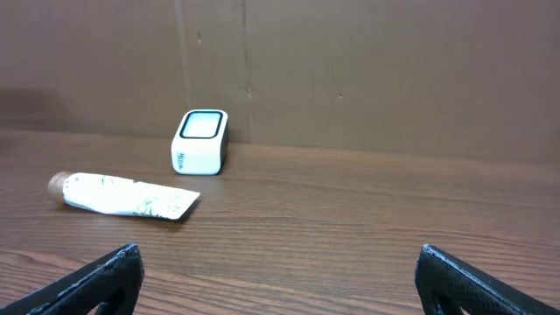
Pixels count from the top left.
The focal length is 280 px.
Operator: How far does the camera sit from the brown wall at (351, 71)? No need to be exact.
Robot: 0.57 metres.
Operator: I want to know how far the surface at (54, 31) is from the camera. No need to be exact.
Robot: 0.64 metres.
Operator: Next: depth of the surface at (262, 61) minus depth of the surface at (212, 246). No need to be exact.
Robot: 0.22 metres.
